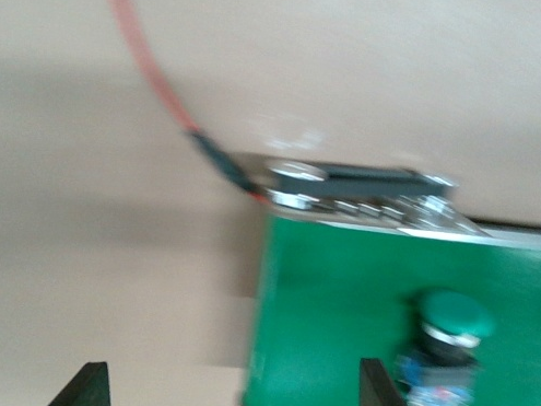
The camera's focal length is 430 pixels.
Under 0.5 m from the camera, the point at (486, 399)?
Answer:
Yes.
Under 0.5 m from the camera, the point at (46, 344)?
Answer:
Yes.
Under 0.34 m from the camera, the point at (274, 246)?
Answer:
Yes.
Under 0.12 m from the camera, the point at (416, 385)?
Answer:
No.
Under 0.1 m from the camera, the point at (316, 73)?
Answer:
No.
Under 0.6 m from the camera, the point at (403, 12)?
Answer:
Yes.
